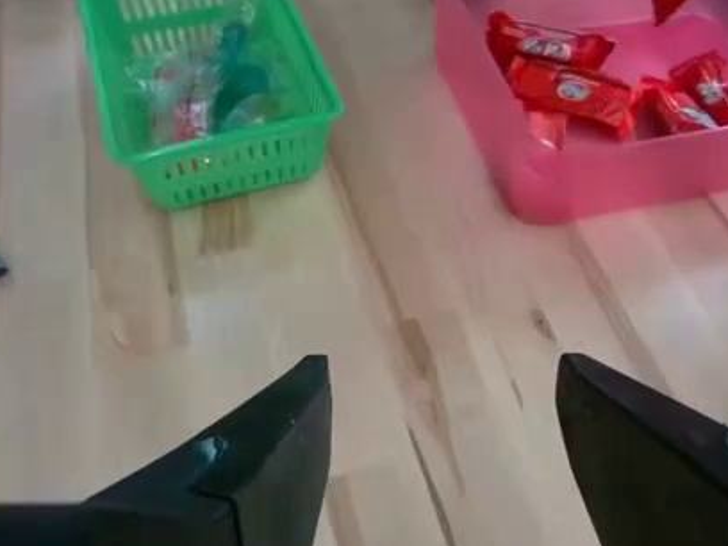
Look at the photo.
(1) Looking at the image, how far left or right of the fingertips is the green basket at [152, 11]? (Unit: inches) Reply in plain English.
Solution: The sideways correction needed to align the end effector with the green basket at [152, 11] is 7in left.
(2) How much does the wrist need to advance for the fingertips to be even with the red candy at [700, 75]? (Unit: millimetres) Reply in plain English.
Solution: Measured along the approach axis, the fingertips are short of the red candy at [700, 75] by 316mm.
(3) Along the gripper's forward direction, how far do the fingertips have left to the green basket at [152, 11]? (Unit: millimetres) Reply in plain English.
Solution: Along the gripper's pointing direction, the green basket at [152, 11] lies ahead of the fingertips by 292mm.
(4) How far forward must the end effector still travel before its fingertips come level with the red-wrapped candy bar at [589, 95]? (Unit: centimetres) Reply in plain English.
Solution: The gripper's remaining advance to be level with the red-wrapped candy bar at [589, 95] is 29cm.
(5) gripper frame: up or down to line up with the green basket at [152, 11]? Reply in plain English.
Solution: To aim directly at the green basket at [152, 11], the end effector must shift, in its own frame, up.
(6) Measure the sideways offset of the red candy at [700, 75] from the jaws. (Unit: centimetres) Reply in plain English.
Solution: I need to move sideways to line up with the red candy at [700, 75], and the move is 19cm right.
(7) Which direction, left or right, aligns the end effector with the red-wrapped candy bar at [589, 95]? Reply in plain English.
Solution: With respect to the fingers, the red-wrapped candy bar at [589, 95] is located on the right.
